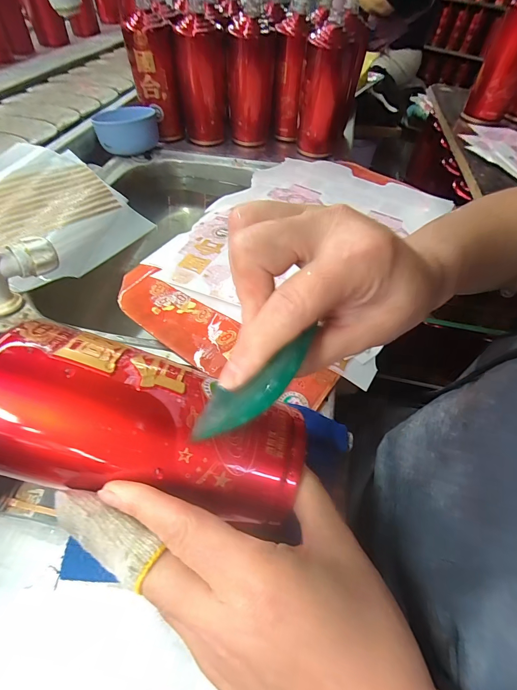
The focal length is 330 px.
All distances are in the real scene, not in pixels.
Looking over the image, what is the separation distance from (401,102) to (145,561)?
2321mm

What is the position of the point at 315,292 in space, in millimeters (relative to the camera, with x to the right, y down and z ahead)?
(23, -21, 130)

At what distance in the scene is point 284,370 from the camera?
0.441ft

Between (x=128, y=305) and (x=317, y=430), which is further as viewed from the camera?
(x=128, y=305)

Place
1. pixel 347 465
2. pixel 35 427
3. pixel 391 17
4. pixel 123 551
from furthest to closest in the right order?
pixel 391 17 → pixel 347 465 → pixel 35 427 → pixel 123 551

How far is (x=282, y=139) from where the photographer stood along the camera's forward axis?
2.196 ft

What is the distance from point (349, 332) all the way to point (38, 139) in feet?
2.049

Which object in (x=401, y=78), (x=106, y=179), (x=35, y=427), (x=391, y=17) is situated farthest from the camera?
(x=401, y=78)

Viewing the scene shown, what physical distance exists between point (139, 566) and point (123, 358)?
0.313 feet

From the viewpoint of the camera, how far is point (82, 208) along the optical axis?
47.4 cm

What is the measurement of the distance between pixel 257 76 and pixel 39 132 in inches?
14.83

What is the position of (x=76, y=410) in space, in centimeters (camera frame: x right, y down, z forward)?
(-9.4, 3.4, 17.1)

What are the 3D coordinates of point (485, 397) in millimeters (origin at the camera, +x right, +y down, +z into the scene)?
(137, 32, 199)

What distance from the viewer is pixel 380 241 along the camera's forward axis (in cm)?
13.4

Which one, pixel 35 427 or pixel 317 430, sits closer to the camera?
pixel 35 427

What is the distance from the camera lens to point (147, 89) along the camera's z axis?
0.550m

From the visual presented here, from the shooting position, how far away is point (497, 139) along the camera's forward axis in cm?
59.6

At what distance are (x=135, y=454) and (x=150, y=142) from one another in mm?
589

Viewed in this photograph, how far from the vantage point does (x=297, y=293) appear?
0.432 feet

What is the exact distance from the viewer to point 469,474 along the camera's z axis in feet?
0.600

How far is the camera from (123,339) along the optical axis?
33.9cm

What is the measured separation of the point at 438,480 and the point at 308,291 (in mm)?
150

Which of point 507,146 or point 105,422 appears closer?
point 105,422
